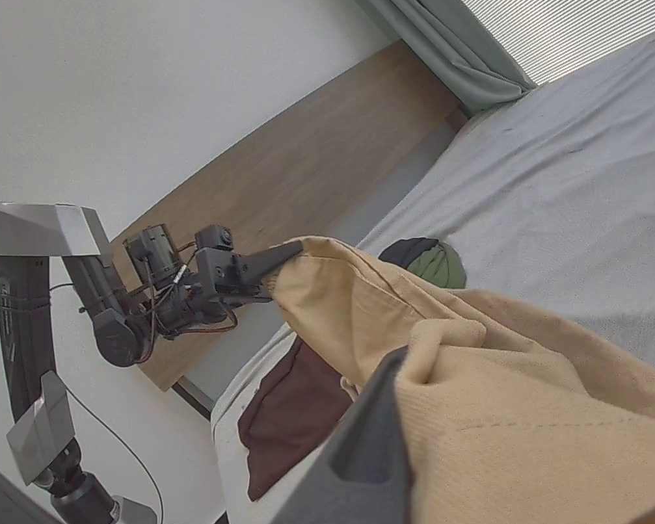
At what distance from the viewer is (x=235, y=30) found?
104.0cm

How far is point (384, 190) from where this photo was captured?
1.175 metres

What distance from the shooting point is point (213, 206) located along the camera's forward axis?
39.02 inches

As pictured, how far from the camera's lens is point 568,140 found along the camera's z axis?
1.707 feet

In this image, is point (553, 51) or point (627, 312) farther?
point (553, 51)

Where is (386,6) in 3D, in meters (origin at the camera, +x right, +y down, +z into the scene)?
(0.187, -0.984, 1.057)

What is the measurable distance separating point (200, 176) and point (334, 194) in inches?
16.71

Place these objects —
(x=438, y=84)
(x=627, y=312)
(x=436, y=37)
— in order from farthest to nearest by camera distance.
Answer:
1. (x=438, y=84)
2. (x=436, y=37)
3. (x=627, y=312)

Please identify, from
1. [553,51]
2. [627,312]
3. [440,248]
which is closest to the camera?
[627,312]

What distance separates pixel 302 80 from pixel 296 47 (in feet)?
0.469

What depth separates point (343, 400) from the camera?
0.493 metres

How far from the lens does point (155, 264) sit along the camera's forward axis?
1.322ft

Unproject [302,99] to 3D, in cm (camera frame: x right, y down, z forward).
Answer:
(-10.5, -54.6, 108.5)

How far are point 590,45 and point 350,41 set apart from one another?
0.942 m

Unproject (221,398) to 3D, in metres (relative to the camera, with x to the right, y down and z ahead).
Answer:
(-0.287, 0.363, 0.909)

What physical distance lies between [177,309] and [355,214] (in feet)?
2.700

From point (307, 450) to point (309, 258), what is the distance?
31.3 centimetres

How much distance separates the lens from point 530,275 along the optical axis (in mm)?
384

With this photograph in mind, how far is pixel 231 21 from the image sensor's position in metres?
1.036

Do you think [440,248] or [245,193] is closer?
[440,248]

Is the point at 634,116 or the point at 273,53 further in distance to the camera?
the point at 273,53

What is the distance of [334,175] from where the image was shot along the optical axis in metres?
1.109

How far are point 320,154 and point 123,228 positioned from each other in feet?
2.131
